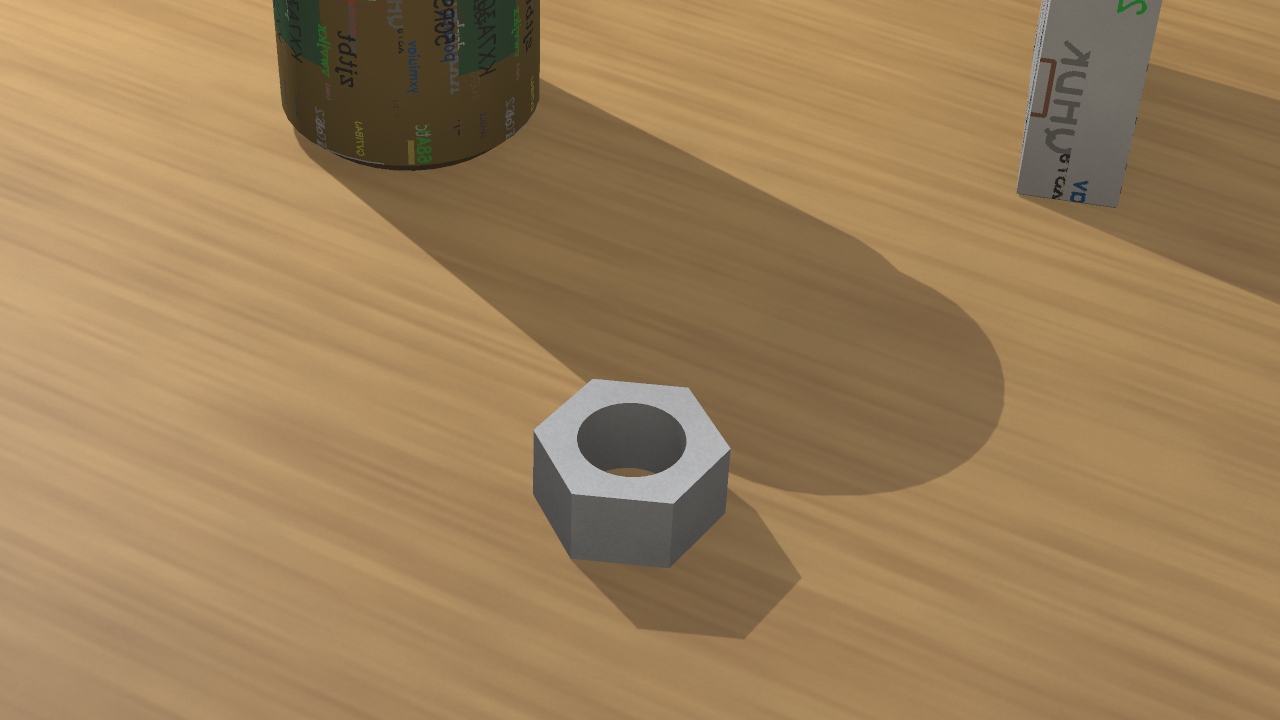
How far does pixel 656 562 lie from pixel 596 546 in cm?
1.4

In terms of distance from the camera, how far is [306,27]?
0.576 m

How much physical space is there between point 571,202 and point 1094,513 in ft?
0.554

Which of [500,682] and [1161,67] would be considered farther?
[1161,67]

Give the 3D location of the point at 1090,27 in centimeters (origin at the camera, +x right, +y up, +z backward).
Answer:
(11.6, 8.5, -56.5)

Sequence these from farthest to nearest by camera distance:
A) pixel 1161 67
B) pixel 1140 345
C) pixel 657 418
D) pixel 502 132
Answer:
pixel 1161 67 > pixel 502 132 > pixel 1140 345 > pixel 657 418

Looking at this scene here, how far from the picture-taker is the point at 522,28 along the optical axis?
0.588m

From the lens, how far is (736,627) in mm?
478

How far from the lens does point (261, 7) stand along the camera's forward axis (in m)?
0.663

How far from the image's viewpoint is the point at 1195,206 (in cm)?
60.2

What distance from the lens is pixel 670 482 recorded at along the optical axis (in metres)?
0.483

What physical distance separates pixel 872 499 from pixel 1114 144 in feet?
0.453

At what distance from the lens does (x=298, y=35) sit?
58.0 cm

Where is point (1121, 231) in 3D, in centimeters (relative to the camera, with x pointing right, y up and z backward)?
(12.9, 3.5, -59.2)

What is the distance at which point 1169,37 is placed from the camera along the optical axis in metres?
0.667

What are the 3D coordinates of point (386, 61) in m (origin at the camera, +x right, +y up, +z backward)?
(-0.066, 0.078, -0.572)

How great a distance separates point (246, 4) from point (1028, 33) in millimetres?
236

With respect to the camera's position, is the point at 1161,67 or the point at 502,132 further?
the point at 1161,67

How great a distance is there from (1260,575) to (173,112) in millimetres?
320

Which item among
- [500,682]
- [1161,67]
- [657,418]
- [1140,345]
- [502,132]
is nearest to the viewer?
[500,682]

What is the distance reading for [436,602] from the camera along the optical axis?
1.578 feet

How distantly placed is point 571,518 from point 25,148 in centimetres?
21.6

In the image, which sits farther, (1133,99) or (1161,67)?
(1161,67)
